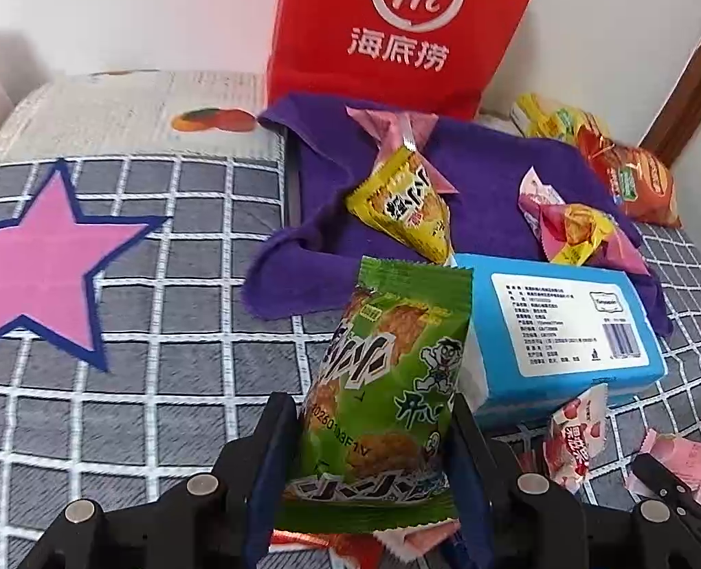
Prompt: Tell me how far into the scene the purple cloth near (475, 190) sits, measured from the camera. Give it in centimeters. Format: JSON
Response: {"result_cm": 37.8}

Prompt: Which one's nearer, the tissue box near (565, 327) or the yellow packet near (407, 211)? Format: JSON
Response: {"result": "tissue box"}

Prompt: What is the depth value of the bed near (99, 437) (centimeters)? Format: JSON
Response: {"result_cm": 17.8}

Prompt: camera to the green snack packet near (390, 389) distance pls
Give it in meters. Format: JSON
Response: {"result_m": 0.092}

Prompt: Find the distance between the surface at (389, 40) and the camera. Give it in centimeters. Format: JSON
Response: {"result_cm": 34.5}

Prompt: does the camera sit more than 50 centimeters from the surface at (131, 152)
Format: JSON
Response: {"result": false}

